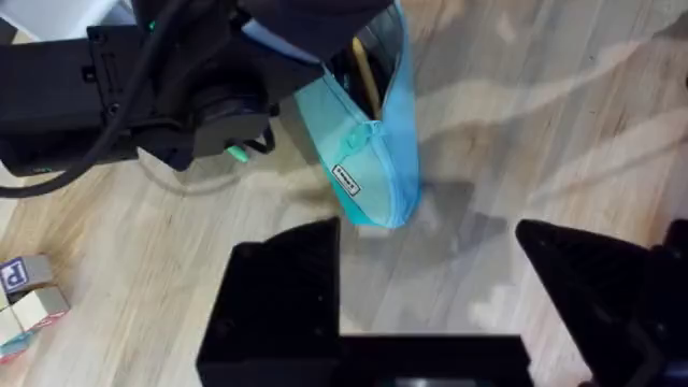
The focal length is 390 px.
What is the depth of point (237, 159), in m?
0.415
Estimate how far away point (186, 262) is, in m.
0.411
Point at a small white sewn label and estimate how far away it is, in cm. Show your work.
Location: (345, 181)
Opposite edges: (334, 167), (356, 193)
Apparent size = sqrt((356 - 334)^2 + (193 - 167)^2) = 34 px
Actual size ≈ 3.2 cm
Depth = focal length * actual size / apparent size = 390 * 3.2 / 34 = 36.7 cm
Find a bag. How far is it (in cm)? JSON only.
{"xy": [367, 146], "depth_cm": 31.6}
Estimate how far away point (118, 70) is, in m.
0.232
